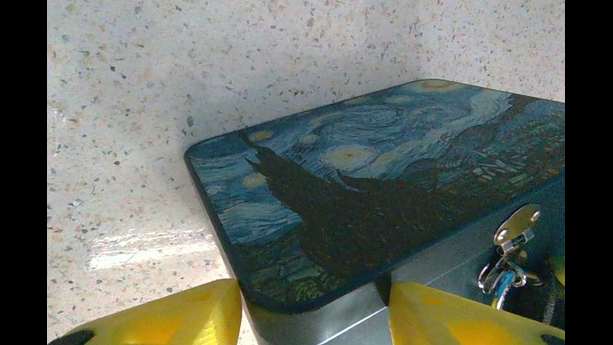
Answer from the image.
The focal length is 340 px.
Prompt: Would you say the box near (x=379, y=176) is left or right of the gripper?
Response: right

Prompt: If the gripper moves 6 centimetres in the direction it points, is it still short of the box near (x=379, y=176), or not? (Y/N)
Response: N

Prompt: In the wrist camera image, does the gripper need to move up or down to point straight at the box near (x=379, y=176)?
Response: up

